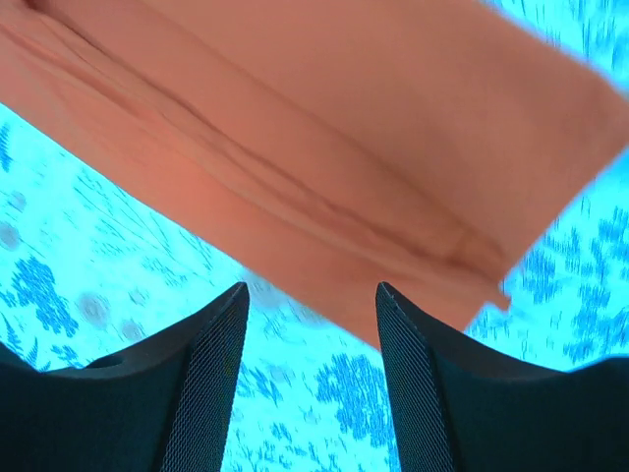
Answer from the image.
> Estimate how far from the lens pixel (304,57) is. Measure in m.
0.249 meters.
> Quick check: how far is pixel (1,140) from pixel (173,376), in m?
0.367 meters.
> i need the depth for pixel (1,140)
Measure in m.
0.326 meters.
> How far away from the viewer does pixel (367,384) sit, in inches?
11.7 inches.
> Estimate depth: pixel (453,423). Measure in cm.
6.7 centimeters.
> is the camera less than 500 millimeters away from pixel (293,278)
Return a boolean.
True
